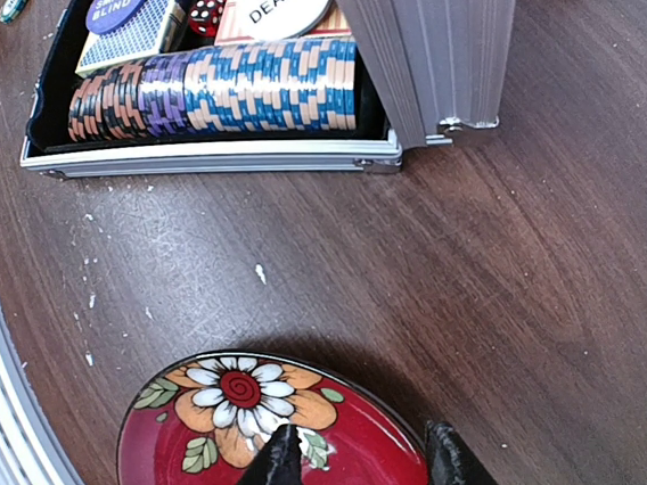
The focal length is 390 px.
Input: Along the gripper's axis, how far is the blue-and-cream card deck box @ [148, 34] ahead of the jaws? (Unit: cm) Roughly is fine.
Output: About 13 cm
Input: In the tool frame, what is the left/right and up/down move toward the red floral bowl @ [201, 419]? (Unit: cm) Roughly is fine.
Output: Left by 7 cm; down by 5 cm
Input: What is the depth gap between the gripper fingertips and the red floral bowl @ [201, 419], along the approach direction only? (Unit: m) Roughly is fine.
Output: About 0.04 m
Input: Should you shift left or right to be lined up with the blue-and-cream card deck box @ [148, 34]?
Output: Left
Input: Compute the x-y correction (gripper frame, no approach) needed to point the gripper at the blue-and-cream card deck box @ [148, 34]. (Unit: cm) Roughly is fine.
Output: Left by 11 cm; up by 12 cm
